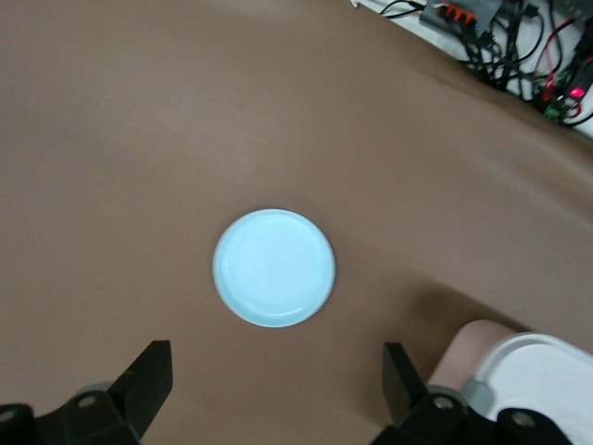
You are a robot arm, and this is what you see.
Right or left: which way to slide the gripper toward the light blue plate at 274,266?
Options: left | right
left
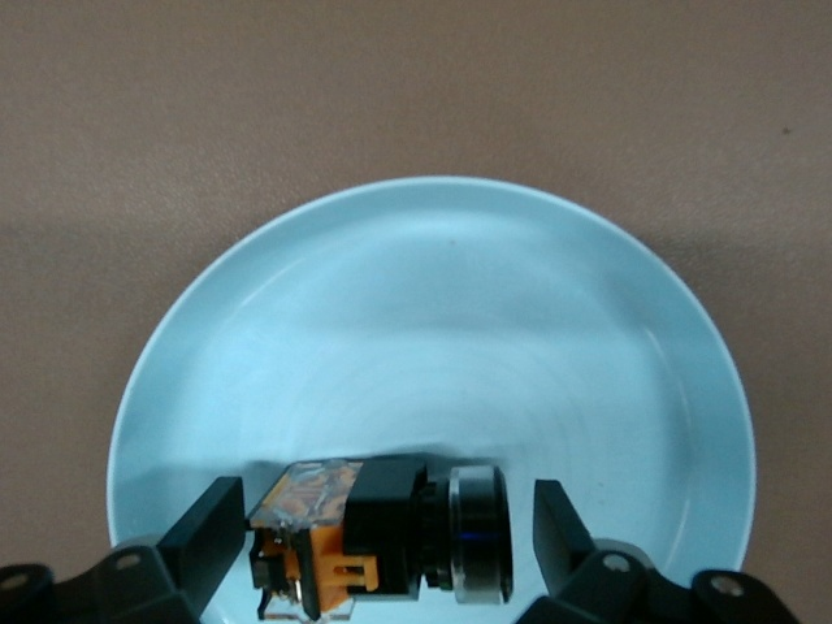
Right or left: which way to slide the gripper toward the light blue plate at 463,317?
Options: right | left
right
